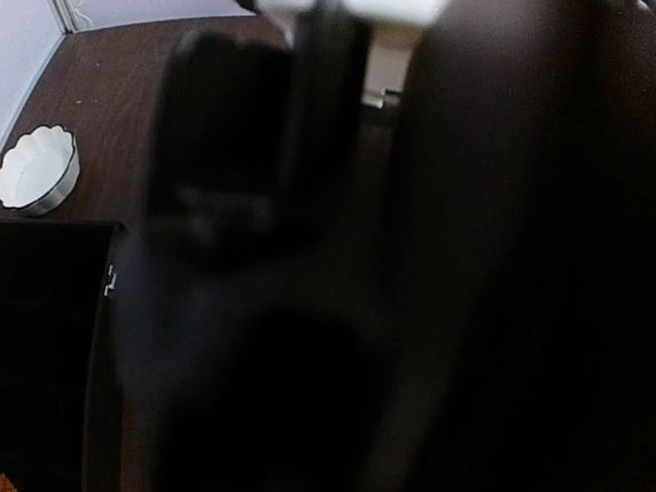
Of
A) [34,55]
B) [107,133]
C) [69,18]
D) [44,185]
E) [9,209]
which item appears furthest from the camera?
[69,18]

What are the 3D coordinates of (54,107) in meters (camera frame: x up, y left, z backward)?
(0.236, 0.462, -0.514)

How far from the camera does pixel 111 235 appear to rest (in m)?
0.355

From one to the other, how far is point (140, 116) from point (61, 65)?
274 millimetres

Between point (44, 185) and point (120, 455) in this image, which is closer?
point (120, 455)

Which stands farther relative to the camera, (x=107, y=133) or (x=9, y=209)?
(x=107, y=133)

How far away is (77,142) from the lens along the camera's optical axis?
48.4 cm

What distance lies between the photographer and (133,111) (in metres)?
0.513

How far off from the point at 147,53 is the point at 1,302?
1.543 ft

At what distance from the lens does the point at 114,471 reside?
30.5 centimetres

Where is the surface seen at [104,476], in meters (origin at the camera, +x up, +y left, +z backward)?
(-0.220, 0.218, -0.285)

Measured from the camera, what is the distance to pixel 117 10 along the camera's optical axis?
63.4 cm

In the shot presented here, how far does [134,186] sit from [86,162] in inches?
4.02

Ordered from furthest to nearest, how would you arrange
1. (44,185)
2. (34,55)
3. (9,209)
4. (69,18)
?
(69,18), (34,55), (44,185), (9,209)

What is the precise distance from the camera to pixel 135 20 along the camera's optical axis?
0.655m

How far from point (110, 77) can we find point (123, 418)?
531 millimetres

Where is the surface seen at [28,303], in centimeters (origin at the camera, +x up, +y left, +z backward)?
(-6.1, 33.1, -33.5)

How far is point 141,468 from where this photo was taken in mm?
323

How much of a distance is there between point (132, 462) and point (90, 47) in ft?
2.313

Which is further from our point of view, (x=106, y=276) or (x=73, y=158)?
(x=73, y=158)

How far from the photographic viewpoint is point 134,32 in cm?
60.0

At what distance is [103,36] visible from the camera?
597mm

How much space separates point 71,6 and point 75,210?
1.791 feet
